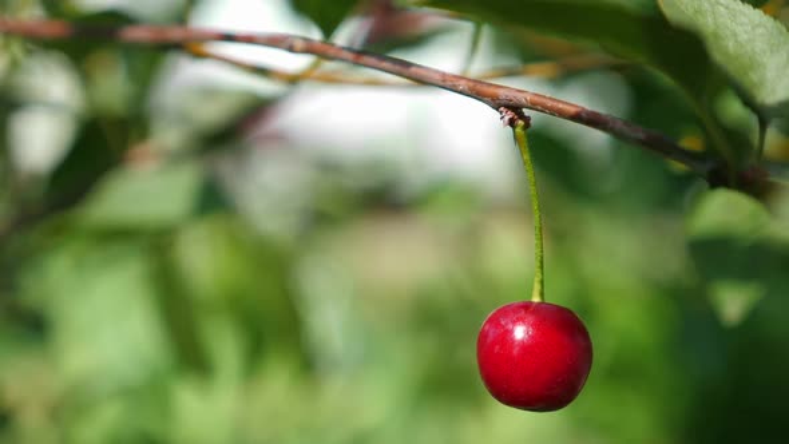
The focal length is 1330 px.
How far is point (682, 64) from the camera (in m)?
0.219
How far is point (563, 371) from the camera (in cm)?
22.3
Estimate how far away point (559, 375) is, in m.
0.222
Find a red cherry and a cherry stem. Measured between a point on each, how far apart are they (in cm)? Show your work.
Red cherry: pixel (534, 356), depth ~ 22.3 cm
Cherry stem: pixel (536, 211), depth ~ 22.2 cm
Offset in the image plane ~ 2.4 cm
Depth offset = 22.3 - 22.2 = 0.1 cm
Distance = sqrt(offset in the image plane**2 + depth offset**2) = sqrt(2.4**2 + 0.1**2) = 2.4 cm
